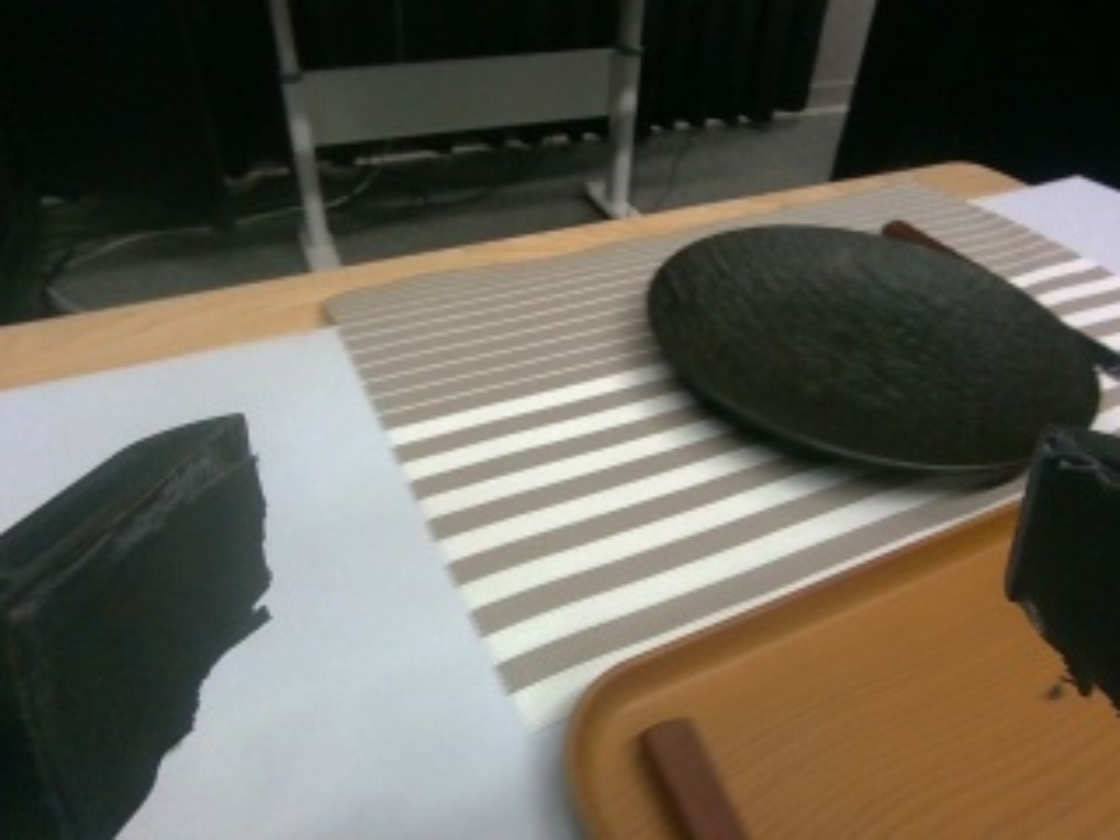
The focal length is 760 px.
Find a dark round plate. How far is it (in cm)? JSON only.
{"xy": [838, 334], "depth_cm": 38.2}
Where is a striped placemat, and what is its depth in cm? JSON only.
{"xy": [628, 523], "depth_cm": 28.9}
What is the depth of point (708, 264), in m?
0.41
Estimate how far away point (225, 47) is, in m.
1.57
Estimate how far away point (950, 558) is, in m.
0.28
